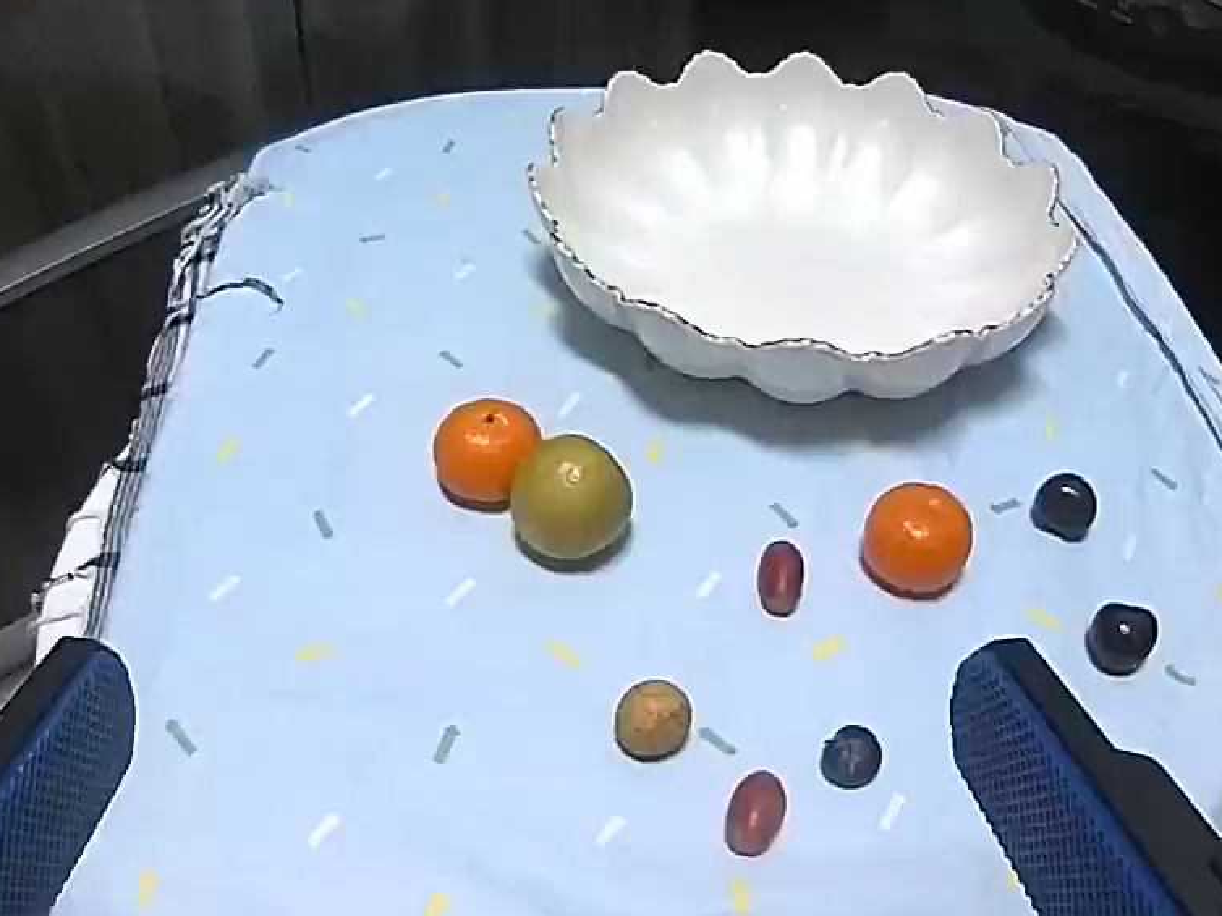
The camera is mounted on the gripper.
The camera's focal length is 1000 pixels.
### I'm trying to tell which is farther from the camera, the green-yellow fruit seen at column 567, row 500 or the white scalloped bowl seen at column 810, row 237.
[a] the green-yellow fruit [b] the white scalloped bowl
b

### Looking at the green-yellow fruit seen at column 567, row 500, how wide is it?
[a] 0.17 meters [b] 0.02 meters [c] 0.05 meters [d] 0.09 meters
c

